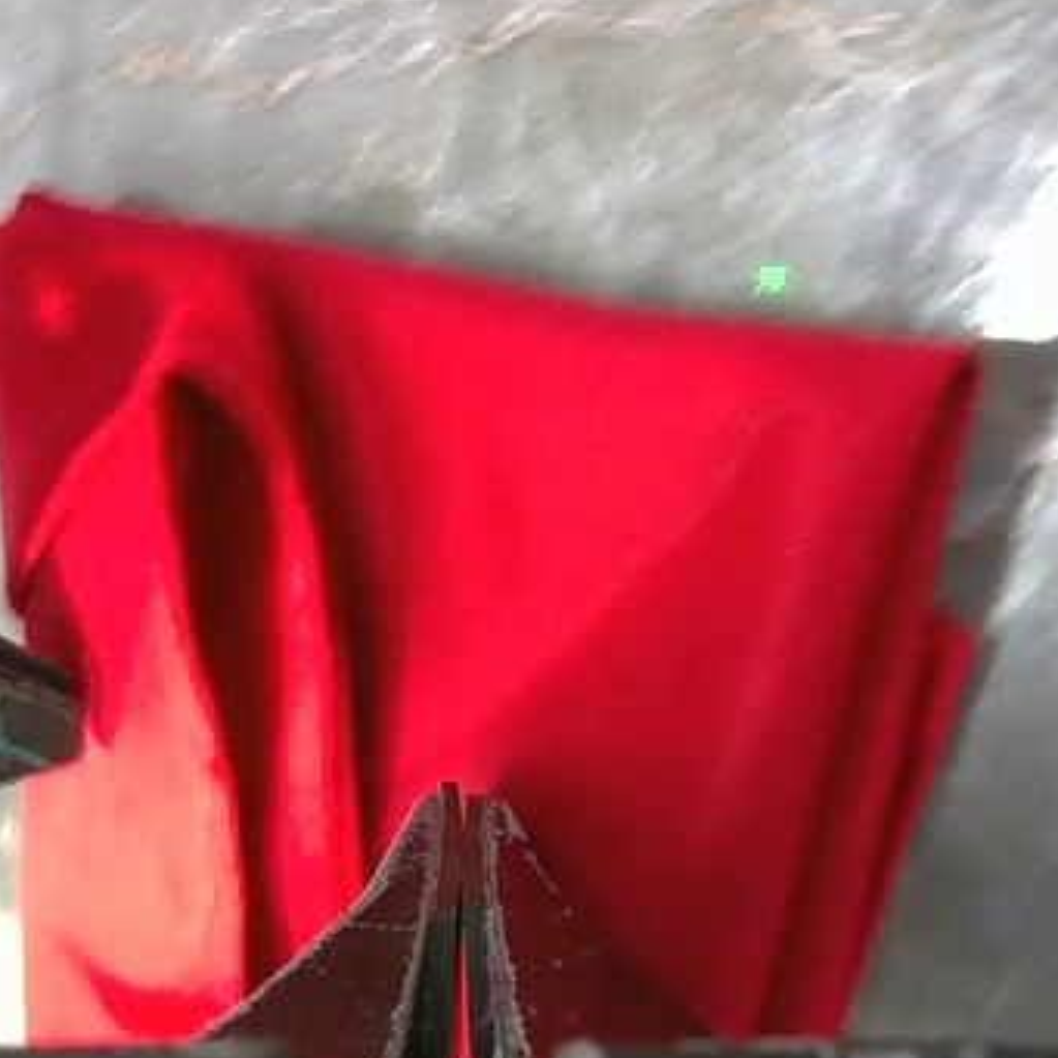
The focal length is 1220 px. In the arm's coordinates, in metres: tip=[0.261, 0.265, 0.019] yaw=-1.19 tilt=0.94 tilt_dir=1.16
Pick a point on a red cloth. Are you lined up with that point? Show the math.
Red cloth: pixel (373, 532)
Spot straight below the gripper: (516, 809)
Gap right in the image ≈ -0.017 m
Gap up in the image ≈ 0.035 m
Image right, in the arm's axes = (cos(yaw), sin(yaw)) = (cos(-1.19), sin(-1.19)) = (0.372, -0.928)
Image up, in the arm's axes = (-sin(yaw), cos(yaw)) = (0.928, 0.372)
Move = gap right × image right + gap up × image up = -0.017 × (0.372, -0.928) + 0.035 × (0.928, 0.372) = (0.026, 0.029) m
Goal = tip + move = (0.261, 0.265) + (0.026, 0.029) = (0.287, 0.294) m
Distance to move = √(0.026² + 0.029²) = 0.039 m
Lined up (within 0.02 m)? 0.039 ≥ 0.02, so no
